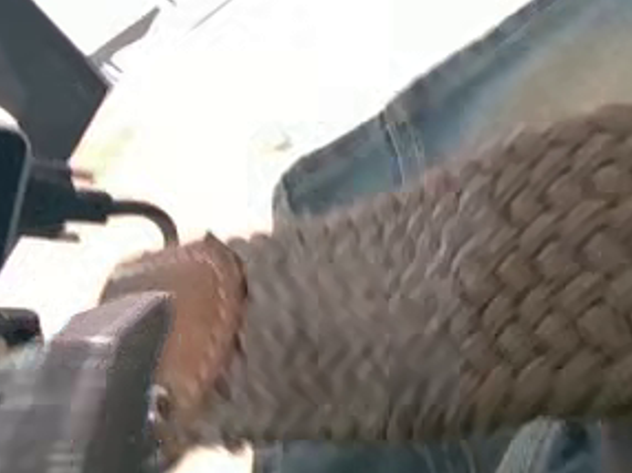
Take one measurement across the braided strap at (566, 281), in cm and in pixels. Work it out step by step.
Physical size ≈ 3.0 cm
Endpoints: (562, 120), (570, 416)
Size in the image = √((570 − 562)² + (416 − 120)²) = 296 px
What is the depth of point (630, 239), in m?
0.078
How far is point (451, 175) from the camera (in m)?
0.101
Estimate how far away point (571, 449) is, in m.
0.199
